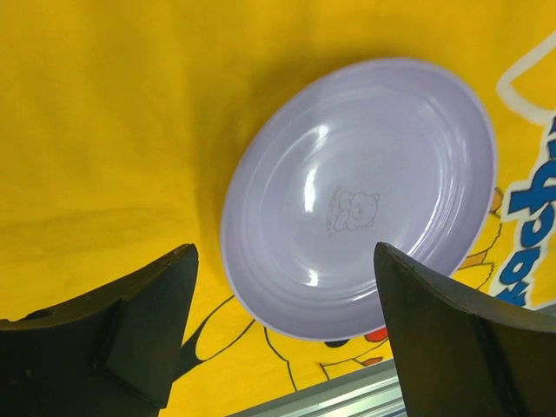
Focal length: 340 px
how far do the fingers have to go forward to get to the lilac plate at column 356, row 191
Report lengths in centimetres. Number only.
8.0
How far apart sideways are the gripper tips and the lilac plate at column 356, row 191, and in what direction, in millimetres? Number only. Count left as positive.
-50
